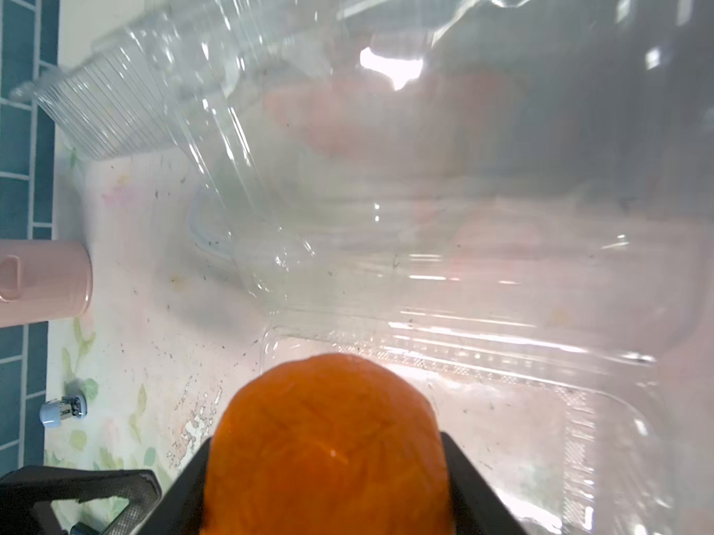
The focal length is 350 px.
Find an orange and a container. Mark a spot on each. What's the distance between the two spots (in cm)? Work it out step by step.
Orange: at (325, 472), depth ~ 6.7 cm
Container: at (446, 106), depth ~ 19.8 cm
Offset across the image ~ 13.5 cm
Depth offset = 19.8 - 6.7 = 13.1 cm
Straight-line distance = sqrt(offset across the image**2 + depth offset**2) = sqrt(13.5**2 + 13.1**2) = 18.8 cm
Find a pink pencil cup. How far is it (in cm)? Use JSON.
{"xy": [20, 282], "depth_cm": 36.8}
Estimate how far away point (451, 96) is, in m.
0.196
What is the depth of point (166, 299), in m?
0.343
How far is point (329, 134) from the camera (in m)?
0.240
